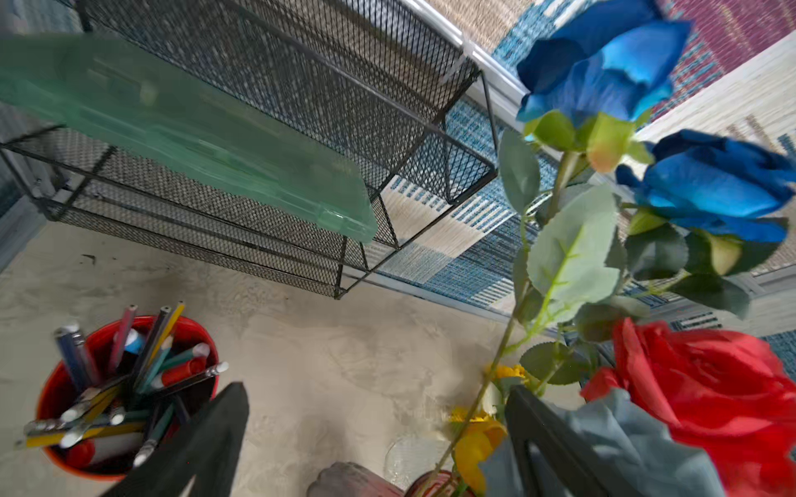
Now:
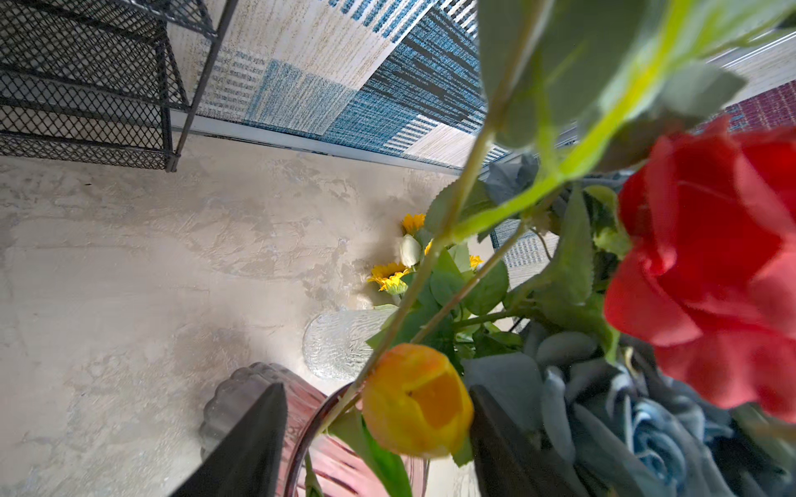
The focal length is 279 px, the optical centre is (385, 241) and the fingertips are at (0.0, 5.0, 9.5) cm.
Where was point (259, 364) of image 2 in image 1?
[352, 463]
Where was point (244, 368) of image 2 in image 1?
[340, 463]
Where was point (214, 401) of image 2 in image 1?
[316, 486]
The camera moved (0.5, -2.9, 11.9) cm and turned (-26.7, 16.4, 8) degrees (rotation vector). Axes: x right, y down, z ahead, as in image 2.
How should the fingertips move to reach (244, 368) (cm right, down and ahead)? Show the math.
Same point in image 1: (340, 463)
Lens distortion: small, but non-square pixels can throw off triangulation
Estimated depth ≈ 29.2 cm
Right of the camera ≈ -14.8 cm
Down from the camera ≈ 12.5 cm
Offset = (right, down, depth) - fingertips = (-14.8, 12.5, 29.2) - (0.0, 5.0, 9.5) = (-14.8, 7.5, 19.7) cm
If I closed now, would that point be between the fingertips? no
